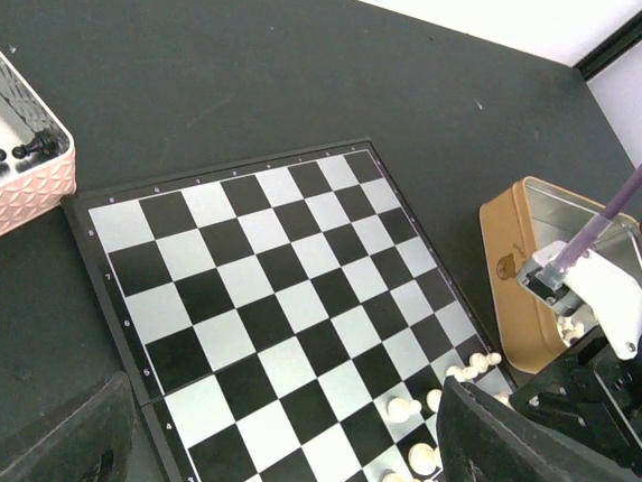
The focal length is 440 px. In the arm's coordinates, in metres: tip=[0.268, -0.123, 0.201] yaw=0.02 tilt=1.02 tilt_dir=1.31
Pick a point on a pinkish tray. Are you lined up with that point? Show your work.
Pinkish tray: pixel (3, 195)
Where the gripper would land if it went straight down: (156, 459)
Offset right in the picture: about -0.107 m
Offset up in the picture: about 0.127 m
Picture right, in the arm's axes = (cos(yaw), sin(yaw)) = (cos(0.02), sin(0.02)) = (1.000, 0.020)
Picture up, in the arm's axes = (-sin(yaw), cos(yaw)) = (-0.020, 1.000)
Move = offset right * picture right + offset up * picture up = -0.107 * (1.000, 0.020) + 0.127 * (-0.020, 1.000) = (-0.110, 0.125) m
New position = tip + move = (0.268, -0.123) + (-0.110, 0.125) = (0.158, 0.002) m
Length of the move = sqrt((-0.110)^2 + 0.125^2) = 0.167 m
Lined up (within 0.02 m)? 0.167 >= 0.02, so no
